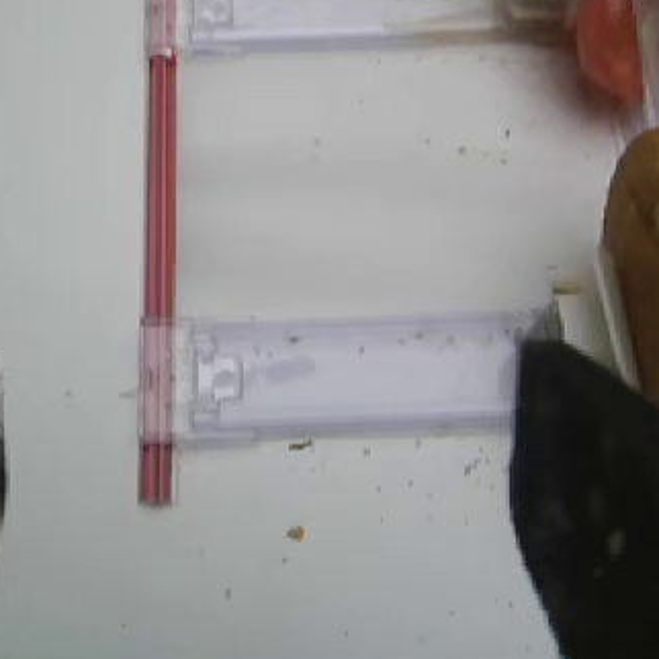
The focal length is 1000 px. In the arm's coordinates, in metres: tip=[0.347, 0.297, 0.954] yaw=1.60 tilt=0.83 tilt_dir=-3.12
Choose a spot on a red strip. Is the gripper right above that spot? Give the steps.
Red strip: pixel (160, 185)
Where the gripper would land: (246, 568)
Offset right in the picture ~ -0.028 m
Offset up in the picture ~ 0.125 m
Picture right, in the arm's axes = (cos(yaw), sin(yaw)) = (cos(1.60), sin(1.60)) = (-0.029, 1.000)
Picture up, in the arm's axes = (-sin(yaw), cos(yaw)) = (-1.000, -0.029)
Move = offset right * picture right + offset up * picture up = -0.028 * (-0.029, 1.000) + 0.125 * (-1.000, -0.029) = (-0.124, -0.032) m
Goal = tip + move = (0.347, 0.297) + (-0.124, -0.032) = (0.223, 0.265) m
Distance to move = sqrt((-0.124)**2 + (-0.032)**2) = 0.128 m
Lined up (within 0.02 m)? 0.128 >= 0.02, so no
